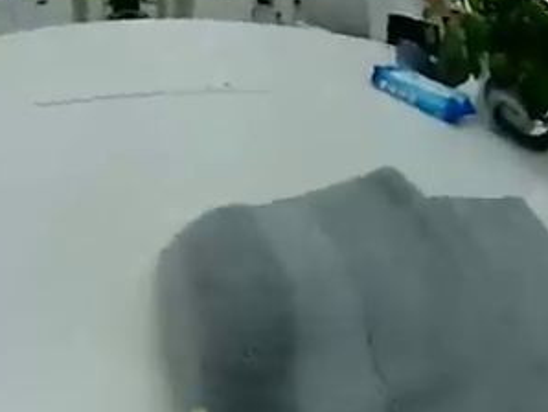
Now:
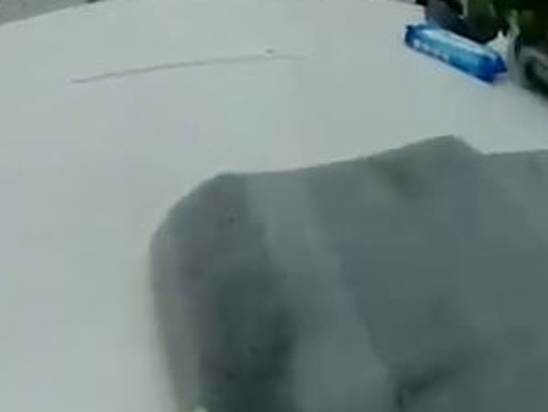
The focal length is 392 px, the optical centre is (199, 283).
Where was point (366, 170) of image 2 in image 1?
[299, 209]
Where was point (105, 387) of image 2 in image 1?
[9, 409]
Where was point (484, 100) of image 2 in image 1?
[447, 142]
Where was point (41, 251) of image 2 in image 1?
out of view
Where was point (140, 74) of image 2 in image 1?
[99, 101]
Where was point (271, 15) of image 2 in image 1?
[242, 49]
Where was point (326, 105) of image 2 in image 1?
[275, 142]
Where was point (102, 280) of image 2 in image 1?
[21, 305]
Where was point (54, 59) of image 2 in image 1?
[22, 79]
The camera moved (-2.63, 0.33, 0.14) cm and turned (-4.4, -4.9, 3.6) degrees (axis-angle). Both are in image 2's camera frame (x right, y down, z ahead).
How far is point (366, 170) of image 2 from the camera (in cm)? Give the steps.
Same point in image 1: (299, 209)
Lens distortion: too large to triangulate
Estimated depth: about 22.0 cm
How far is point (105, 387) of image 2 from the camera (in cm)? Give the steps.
Same point in image 1: (9, 409)
Lens distortion: too large to triangulate
Estimated depth: about 15.9 cm
